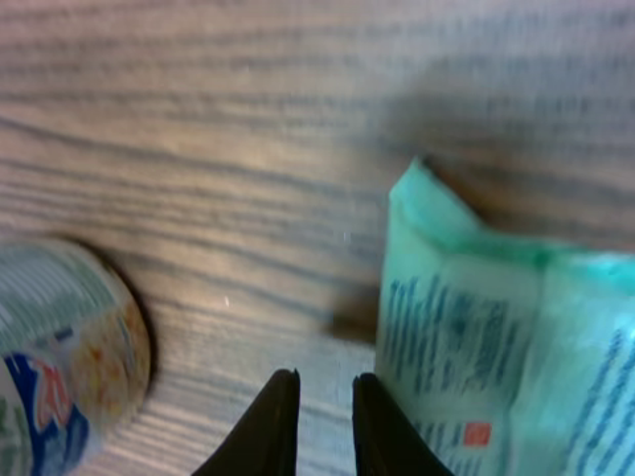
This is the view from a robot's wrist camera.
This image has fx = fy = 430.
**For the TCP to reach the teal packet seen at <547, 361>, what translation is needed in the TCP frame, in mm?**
48 mm to the right, 7 mm up, 3 mm forward

